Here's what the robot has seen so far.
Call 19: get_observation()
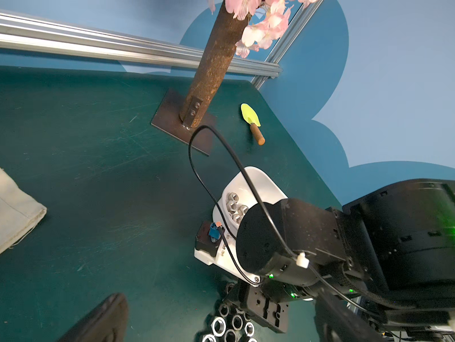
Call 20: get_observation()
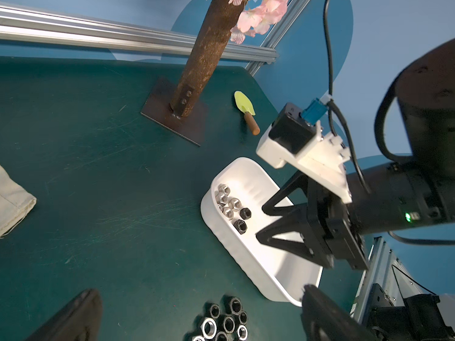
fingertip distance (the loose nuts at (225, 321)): 25.1 centimeters
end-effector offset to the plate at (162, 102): 8.2 centimeters to the left, 1.5 centimeters up, 38.5 centimeters forward
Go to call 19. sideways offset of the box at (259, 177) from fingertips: 8.3 centimeters to the right
